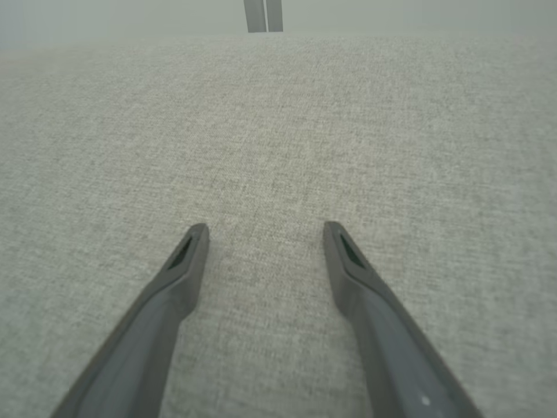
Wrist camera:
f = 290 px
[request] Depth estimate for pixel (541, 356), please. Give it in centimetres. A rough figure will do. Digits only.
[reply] 8
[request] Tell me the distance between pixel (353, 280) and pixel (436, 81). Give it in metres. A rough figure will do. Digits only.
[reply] 0.15
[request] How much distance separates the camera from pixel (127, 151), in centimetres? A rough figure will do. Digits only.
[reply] 15
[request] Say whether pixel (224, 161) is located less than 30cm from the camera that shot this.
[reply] yes
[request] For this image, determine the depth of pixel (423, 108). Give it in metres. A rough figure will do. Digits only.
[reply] 0.15
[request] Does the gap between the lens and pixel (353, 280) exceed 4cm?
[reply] yes
